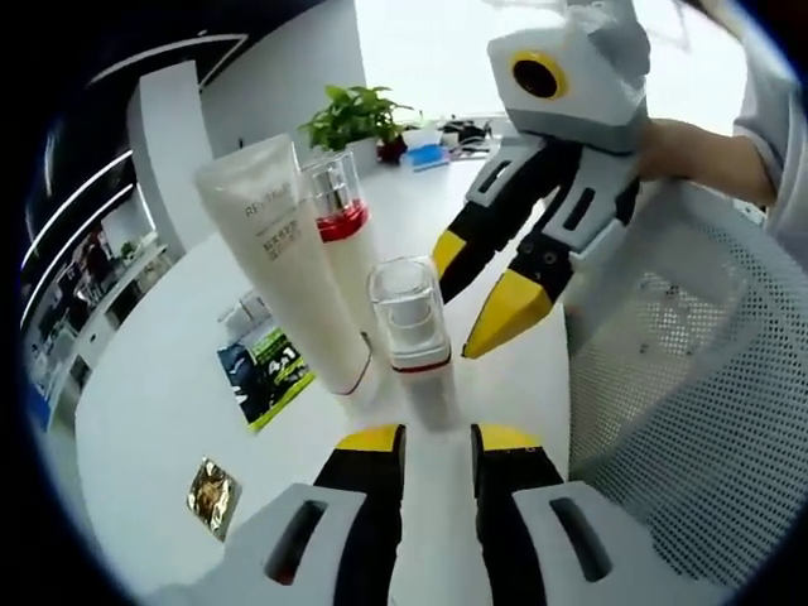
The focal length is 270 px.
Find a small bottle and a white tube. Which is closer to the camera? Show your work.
Small bottle: at (402, 284), depth ≈ 10.2 cm
White tube: at (248, 188), depth ≈ 8.2 cm
Depths: 8.2 < 10.2
Closer to the camera: white tube
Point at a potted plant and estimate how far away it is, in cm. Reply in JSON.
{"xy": [357, 123], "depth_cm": 69.3}
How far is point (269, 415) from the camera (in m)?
0.192
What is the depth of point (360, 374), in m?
0.172
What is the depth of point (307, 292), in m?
0.121
